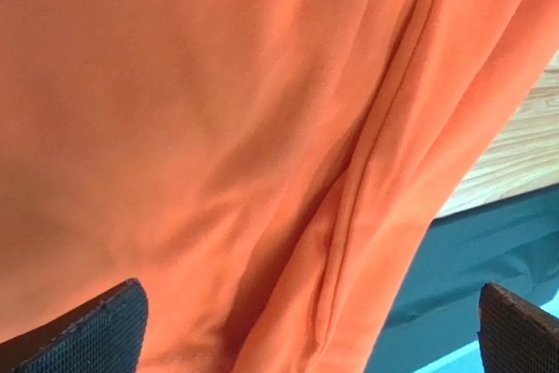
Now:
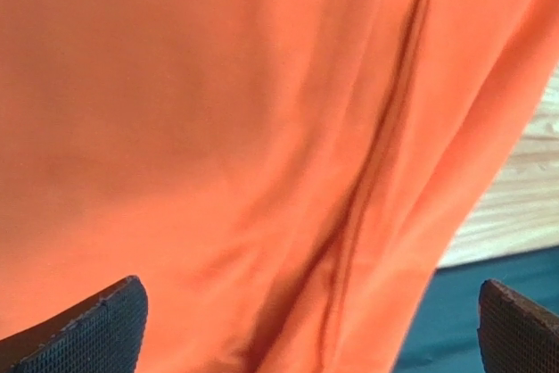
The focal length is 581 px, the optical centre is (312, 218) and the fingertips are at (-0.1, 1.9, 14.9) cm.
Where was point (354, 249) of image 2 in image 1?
[356, 207]
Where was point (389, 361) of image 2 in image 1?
[379, 324]
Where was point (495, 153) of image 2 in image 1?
[518, 87]
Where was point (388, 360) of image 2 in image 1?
[378, 322]
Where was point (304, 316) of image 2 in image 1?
[295, 288]
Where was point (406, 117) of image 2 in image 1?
[426, 49]
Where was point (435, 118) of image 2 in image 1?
[463, 46]
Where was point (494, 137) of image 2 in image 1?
[520, 70]
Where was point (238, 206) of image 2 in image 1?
[215, 159]
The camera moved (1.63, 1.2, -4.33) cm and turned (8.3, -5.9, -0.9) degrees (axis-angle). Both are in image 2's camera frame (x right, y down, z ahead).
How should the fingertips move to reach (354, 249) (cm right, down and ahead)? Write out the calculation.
Same point in image 1: (356, 207)
Lens distortion: small
Corrected for the turn = (356, 207) rotated by (-8.3, 5.9, 0.9) degrees = (417, 293)
Parallax in x = 417 - 354 = 63 px
Pixels from centre = 417 - 312 = 105 px
Depth = (focal length * move right - pixels from centre * move ahead) / parallax = (581 * 1.63 - 105 * (-4.33)) / 63 = (947.03 - (-454.65)) / 63 = 1401.68 / 63 = 22.2 cm
Right of the camera = (x - centre x) * depth / focal length = (354 - 312) * 22.2 / 581 = 1.6 cm
Down from the camera = (y - centre y) * depth / focal length = (249 - 218) * 22.2 / 581 = 1.2 cm
From the fingertips = (right, down, depth) - fingertips = (1.6, 1.2, 22.2) - (-0.1, 1.9, 14.9) = (1.7, -0.7, 7.3) cm
Between the fingers? no
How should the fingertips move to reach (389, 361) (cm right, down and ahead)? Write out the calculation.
Same point in image 1: (379, 324)
Lens distortion: small
Corrected for the turn = (379, 324) rotated by (-8.3, 5.9, 0.9) degrees = (442, 418)
Parallax in y = 418 - 361 = 57 px
Pixels from centre = 418 - 218 = 200 px
Depth = (focal length * move down - pixels from centre * move ahead) / parallax = (581 * 1.2 - 200 * (-4.33)) / 57 = (697.2 - (-866)) / 57 = 1563.2 / 57 = 27.4 cm
Right of the camera = (x - centre x) * depth / focal length = (389 - 312) * 27.4 / 581 = 3.6 cm
Down from the camera = (y - centre y) * depth / focal length = (361 - 218) * 27.4 / 581 = 6.7 cm
From the fingertips = (right, down, depth) - fingertips = (3.6, 6.7, 27.4) - (-0.1, 1.9, 14.9) = (3.7, 4.8, 12.5) cm
Between the fingers? no
